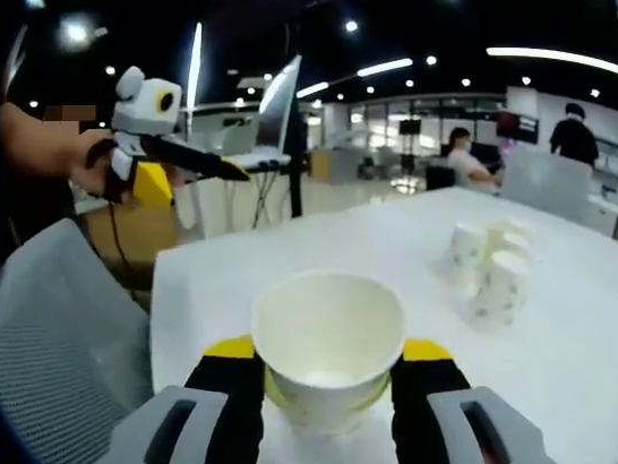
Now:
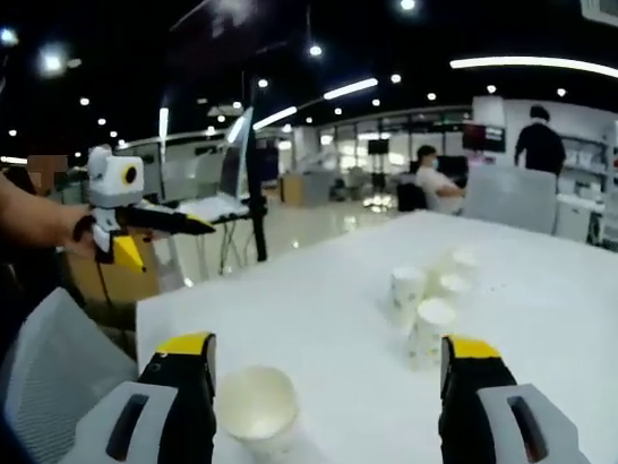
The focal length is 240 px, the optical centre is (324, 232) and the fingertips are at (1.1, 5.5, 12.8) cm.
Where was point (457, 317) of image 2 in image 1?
[529, 272]
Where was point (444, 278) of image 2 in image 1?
[509, 236]
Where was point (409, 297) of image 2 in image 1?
[471, 252]
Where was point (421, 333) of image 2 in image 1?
[495, 286]
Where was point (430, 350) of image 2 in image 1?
[505, 305]
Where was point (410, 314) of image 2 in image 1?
[470, 272]
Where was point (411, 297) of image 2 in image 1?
[473, 252]
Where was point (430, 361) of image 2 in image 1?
[503, 320]
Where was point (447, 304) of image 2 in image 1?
[519, 258]
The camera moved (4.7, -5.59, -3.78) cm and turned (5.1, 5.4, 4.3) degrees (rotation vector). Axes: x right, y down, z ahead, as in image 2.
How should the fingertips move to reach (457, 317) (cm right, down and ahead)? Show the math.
Match in image 1: (529, 272)
Lens distortion: too large to triangulate
Depth by eye ≈ 23.2 cm
Right of the camera ≈ 15.2 cm
Down from the camera ≈ 9.8 cm
Offset = (right, down, depth) - fingertips = (15.2, 9.8, 23.2) - (1.1, 5.5, 12.8) = (14.1, 4.3, 10.4) cm
Between the fingers? no
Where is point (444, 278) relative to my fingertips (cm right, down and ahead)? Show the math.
Match in image 1: (509, 236)
Lens distortion: too large to triangulate
Depth by eye ≈ 30.9 cm
Right of the camera ≈ 17.1 cm
Down from the camera ≈ 6.7 cm
Offset = (right, down, depth) - fingertips = (17.1, 6.7, 30.9) - (1.1, 5.5, 12.8) = (16.0, 1.2, 18.1) cm
Between the fingers? no
